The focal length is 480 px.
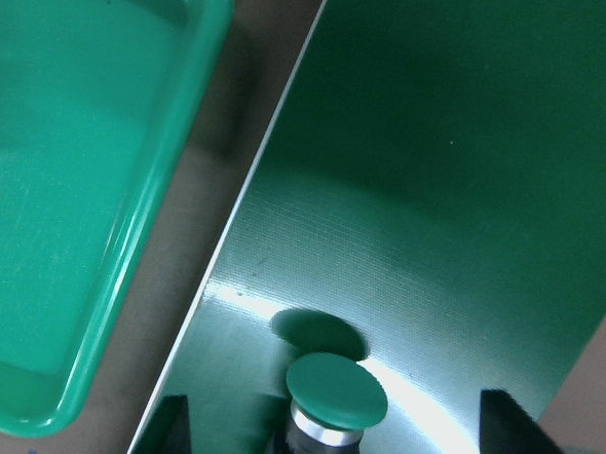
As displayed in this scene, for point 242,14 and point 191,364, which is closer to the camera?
point 191,364

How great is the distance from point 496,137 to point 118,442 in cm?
25.3

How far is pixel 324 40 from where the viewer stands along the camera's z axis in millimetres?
159

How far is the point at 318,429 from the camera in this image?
0.166m

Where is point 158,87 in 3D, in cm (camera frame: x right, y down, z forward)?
(-6.8, -6.6, 22.5)

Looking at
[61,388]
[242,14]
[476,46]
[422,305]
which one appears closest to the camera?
[476,46]

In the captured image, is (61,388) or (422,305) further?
(61,388)

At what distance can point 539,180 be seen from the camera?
0.174m

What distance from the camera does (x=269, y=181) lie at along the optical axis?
16.9 centimetres

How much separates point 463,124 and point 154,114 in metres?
0.140

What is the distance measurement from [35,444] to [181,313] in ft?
0.385

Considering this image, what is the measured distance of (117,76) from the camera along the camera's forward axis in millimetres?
222

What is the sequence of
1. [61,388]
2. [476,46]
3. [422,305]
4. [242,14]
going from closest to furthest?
[476,46] < [422,305] < [242,14] < [61,388]

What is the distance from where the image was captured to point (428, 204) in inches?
6.87

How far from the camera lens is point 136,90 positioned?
0.224 meters

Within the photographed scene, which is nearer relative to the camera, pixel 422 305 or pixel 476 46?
pixel 476 46

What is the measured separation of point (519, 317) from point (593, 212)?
4.8cm

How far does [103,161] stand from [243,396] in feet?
0.428

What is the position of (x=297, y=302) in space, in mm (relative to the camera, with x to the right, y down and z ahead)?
(-2, 29, 181)

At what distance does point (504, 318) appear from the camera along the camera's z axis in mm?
187

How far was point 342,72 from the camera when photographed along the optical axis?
0.162 m

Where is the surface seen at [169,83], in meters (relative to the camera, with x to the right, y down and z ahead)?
(-0.060, -0.065, 0.217)

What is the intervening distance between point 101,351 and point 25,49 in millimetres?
146
